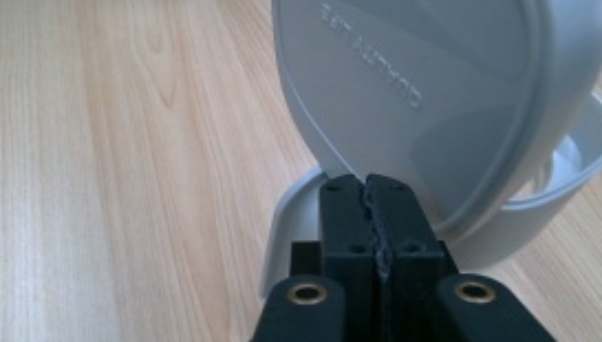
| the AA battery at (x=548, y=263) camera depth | AA battery not found |
| dist the spot at (x=129, y=254) to the spot at (x=248, y=109) | 108 mm |
| the spot at (x=270, y=43) distance to camera | 321 mm |
